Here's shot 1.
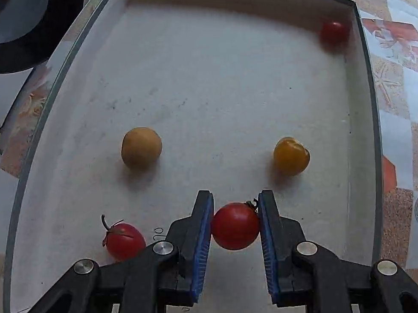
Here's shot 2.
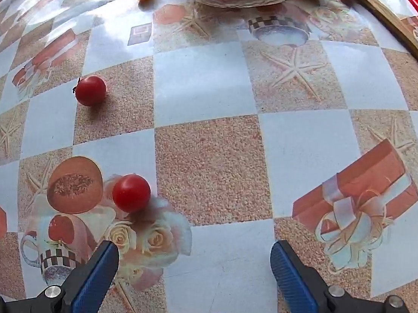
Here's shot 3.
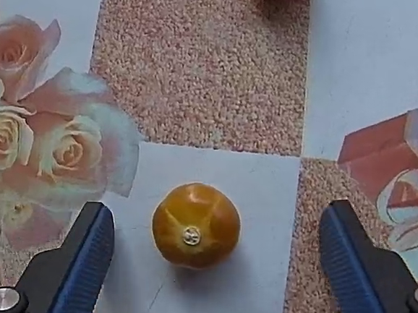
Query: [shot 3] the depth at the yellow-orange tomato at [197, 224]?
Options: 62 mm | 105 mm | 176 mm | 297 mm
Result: 105 mm
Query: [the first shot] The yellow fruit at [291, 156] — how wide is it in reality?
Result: 22 mm
